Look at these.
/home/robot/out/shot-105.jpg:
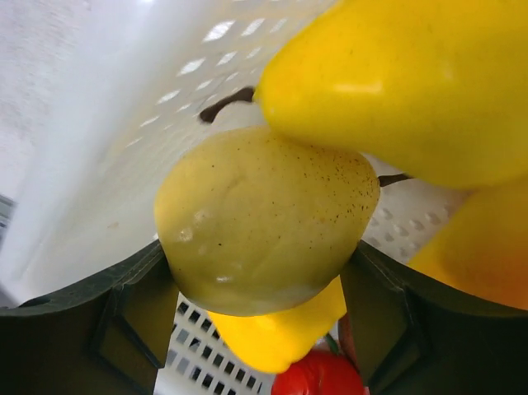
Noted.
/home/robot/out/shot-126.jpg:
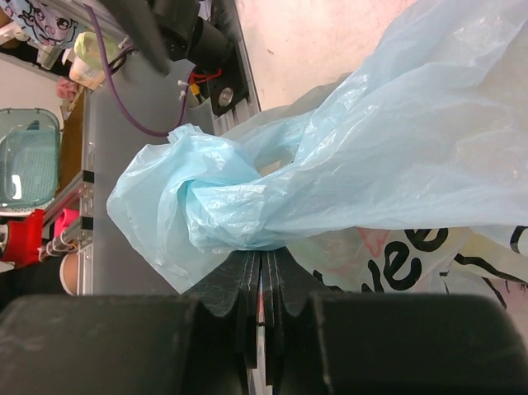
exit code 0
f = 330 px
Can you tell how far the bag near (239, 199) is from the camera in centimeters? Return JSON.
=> {"estimate_cm": 10.8}
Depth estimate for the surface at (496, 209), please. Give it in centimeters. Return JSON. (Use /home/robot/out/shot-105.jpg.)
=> {"estimate_cm": 13.1}
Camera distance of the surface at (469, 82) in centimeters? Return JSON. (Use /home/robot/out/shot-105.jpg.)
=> {"estimate_cm": 7.1}
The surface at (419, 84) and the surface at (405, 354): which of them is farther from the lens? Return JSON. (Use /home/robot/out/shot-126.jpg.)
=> {"estimate": "surface at (419, 84)"}
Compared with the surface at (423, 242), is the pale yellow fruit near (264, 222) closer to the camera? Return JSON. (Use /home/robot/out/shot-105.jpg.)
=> {"estimate": true}
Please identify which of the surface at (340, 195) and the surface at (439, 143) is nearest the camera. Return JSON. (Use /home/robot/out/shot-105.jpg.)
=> {"estimate": "surface at (439, 143)"}
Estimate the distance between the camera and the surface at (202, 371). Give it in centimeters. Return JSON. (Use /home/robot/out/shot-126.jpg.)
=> {"estimate_cm": 4.5}
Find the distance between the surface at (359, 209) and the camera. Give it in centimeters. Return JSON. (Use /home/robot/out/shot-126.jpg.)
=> {"estimate_cm": 10.1}
